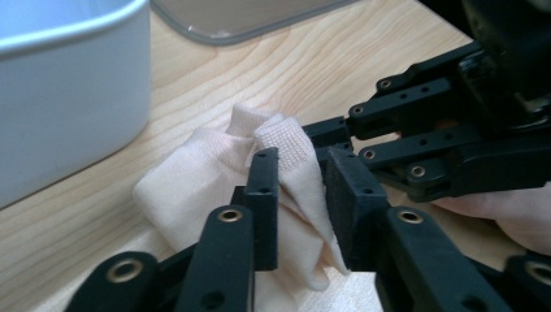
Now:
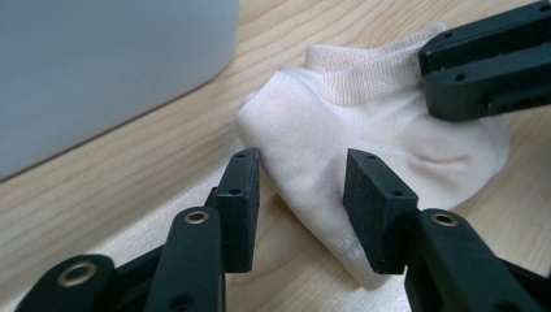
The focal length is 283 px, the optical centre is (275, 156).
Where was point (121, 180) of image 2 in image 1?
[14, 264]
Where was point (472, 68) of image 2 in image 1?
moved
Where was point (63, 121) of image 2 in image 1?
out of view
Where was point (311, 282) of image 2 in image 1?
out of view
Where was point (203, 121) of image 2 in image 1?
[115, 190]
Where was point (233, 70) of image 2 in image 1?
[148, 135]
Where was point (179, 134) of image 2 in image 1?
[88, 206]
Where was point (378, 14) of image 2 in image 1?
[289, 78]
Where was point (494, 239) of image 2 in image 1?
hidden
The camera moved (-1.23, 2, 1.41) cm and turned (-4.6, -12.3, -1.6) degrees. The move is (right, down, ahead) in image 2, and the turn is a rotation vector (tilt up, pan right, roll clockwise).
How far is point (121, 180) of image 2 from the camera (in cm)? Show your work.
Match in image 1: (14, 264)
Lens distortion: small
With the camera's turn undone = (14, 264) rotated by (4.6, 12.3, 1.6) degrees = (111, 220)
Parallax in y = 220 − 180 = 40 px
Pixels from centre = 220 − 156 = 64 px
Depth = (focal length × move down − pixels from centre × move ahead) / parallax = (283 × 2 − 64 × 1.41) / 40 = (566 − 90.24) / 40 = 475.76 / 40 = 11.9 cm
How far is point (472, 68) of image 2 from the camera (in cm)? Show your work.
Match in image 1: it moved, so can't triangulate
Estimated depth ≈ 10.0 cm
